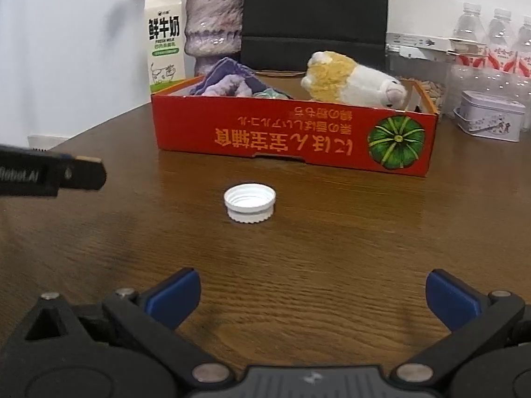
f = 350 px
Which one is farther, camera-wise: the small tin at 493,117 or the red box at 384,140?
the small tin
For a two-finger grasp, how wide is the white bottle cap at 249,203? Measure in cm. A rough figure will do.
4 centimeters
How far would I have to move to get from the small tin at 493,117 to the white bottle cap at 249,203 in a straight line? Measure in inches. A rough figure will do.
17 inches
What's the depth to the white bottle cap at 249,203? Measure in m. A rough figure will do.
0.27 meters
